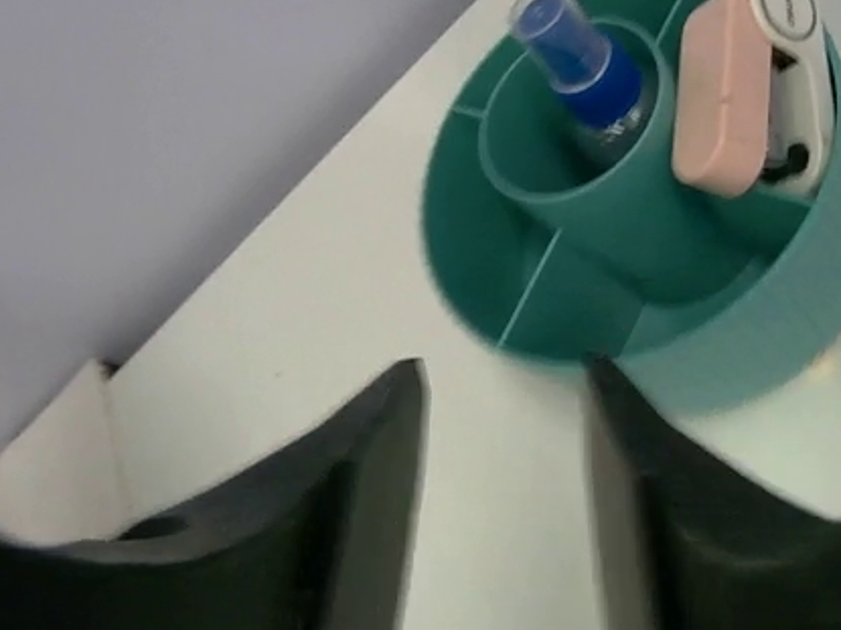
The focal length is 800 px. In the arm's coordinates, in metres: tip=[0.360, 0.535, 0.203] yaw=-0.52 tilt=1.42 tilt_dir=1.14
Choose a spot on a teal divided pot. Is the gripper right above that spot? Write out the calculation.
Teal divided pot: pixel (560, 260)
Spot straight below the gripper: (765, 535)
Gap right in the image ≈ -0.029 m
Gap up in the image ≈ 0.073 m
Image right, in the arm's axes = (cos(yaw), sin(yaw)) = (cos(-0.52), sin(-0.52)) = (0.868, -0.497)
Image up, in the arm's axes = (-sin(yaw), cos(yaw)) = (0.497, 0.868)
Move = gap right × image right + gap up × image up = -0.029 × (0.868, -0.497) + 0.073 × (0.497, 0.868) = (0.011, 0.078) m
Goal = tip + move = (0.360, 0.535) + (0.011, 0.078) = (0.371, 0.613) m
Length of the move = √(0.011² + 0.078²) = 0.079 m
Lined up (within 0.02 m)? 0.079 ≥ 0.02, so no
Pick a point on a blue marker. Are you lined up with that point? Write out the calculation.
Blue marker: pixel (596, 77)
Spot straight below the gripper: (765, 535)
Gap right in the image ≈ 0.010 m (as if seen from straight overhead; perspective puts the point's pixel left of the landing spot)
Gap up in the image ≈ 0.092 m
Image right, in the arm's axes = (cos(yaw), sin(yaw)) = (cos(-0.52), sin(-0.52)) = (0.868, -0.497)
Image up, in the arm's axes = (-sin(yaw), cos(yaw)) = (0.497, 0.868)
Move = gap right × image right + gap up × image up = 0.010 × (0.868, -0.497) + 0.092 × (0.497, 0.868) = (0.054, 0.075) m
Goal = tip + move = (0.360, 0.535) + (0.054, 0.075) = (0.414, 0.610) m
Length of the move = √(0.054² + 0.075²) = 0.092 m
Lined up (within 0.02 m)? 0.092 ≥ 0.02, so no
